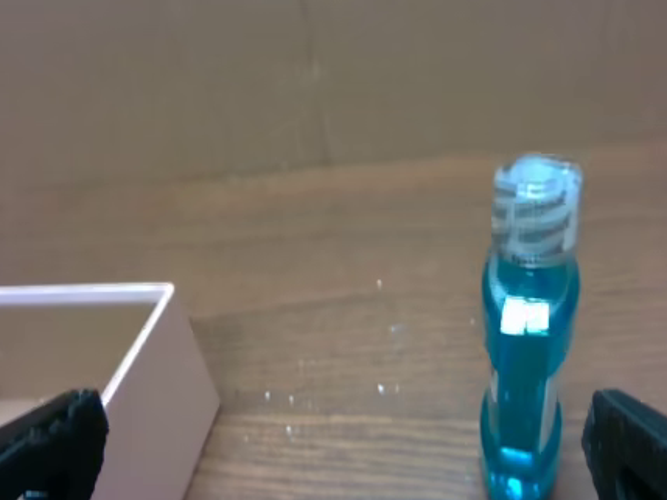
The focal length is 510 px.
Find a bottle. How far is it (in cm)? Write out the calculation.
Position in the image: (530, 286)
Endpoints: (486, 333), (572, 334)
Apparent size = √((572 − 486)² + (334 − 333)²) = 86 px
Real size ≈ 3.5 cm
Depth = focal length × real size ÷ apparent size = 510 × 3.5 ÷ 86 = 20.8 cm
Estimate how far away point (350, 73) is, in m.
0.569
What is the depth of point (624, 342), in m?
0.336
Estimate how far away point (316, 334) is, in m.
0.386
